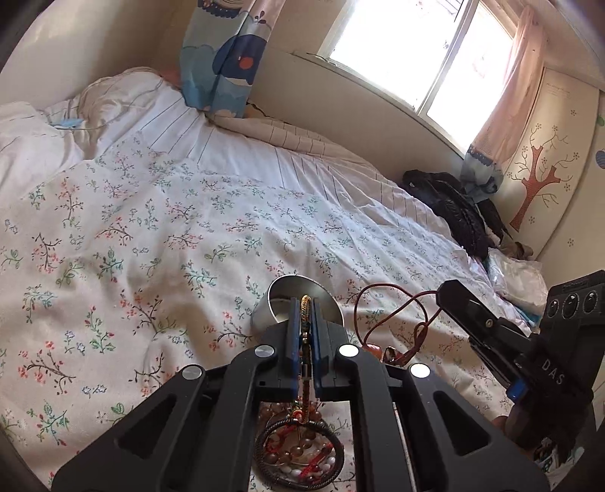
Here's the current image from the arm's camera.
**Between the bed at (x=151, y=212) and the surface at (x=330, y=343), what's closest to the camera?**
the surface at (x=330, y=343)

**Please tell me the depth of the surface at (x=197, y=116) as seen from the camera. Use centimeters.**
66.6 cm

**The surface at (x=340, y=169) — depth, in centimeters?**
83.8 cm

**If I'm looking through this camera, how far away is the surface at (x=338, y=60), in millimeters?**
956 mm

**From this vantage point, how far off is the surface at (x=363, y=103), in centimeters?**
95.8 cm

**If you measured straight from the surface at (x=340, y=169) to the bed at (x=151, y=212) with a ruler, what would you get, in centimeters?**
69.5 cm

